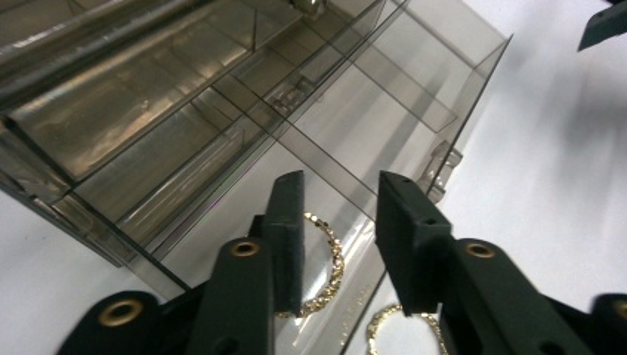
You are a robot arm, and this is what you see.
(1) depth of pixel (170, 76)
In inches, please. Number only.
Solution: 3.7
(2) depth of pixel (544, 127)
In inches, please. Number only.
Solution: 9.9
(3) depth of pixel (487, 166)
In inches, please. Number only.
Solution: 8.7
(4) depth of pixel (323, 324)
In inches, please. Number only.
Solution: 6.0
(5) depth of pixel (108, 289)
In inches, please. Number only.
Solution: 5.5
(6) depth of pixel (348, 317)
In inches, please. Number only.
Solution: 6.2
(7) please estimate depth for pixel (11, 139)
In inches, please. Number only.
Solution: 2.5
